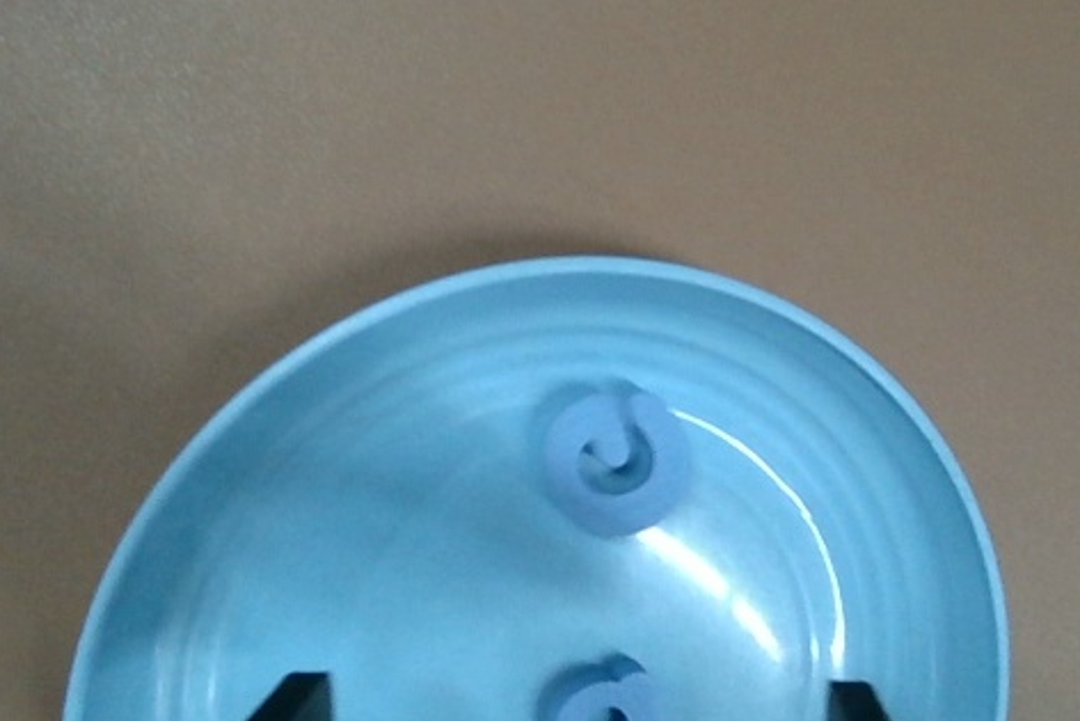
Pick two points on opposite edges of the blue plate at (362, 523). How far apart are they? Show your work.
Actual size ~ 18.7 cm
Edge pixels: (99, 592), (998, 592)
Size in the image = 998 - 99 = 899 px
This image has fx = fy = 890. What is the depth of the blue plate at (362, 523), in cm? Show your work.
Depth = focal length * actual size / size in the image = 890 * 18.7 / 899 = 18.5 cm
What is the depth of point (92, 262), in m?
0.176
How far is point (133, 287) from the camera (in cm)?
17.9
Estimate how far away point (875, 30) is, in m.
0.216
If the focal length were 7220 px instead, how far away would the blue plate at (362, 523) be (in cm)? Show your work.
Depth = focal length * actual size / size in the image = 7220 * 18.7 / 899 = 150.2 cm
